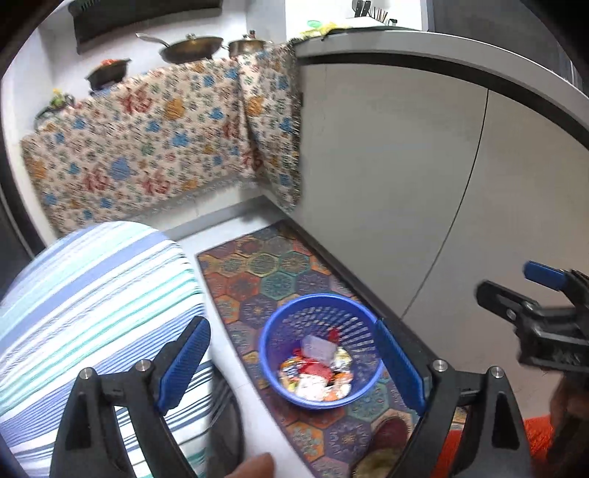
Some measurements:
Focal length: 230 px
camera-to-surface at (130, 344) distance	0.182m
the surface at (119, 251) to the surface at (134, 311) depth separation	0.082m
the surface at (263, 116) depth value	0.678m
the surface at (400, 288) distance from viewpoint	0.546m
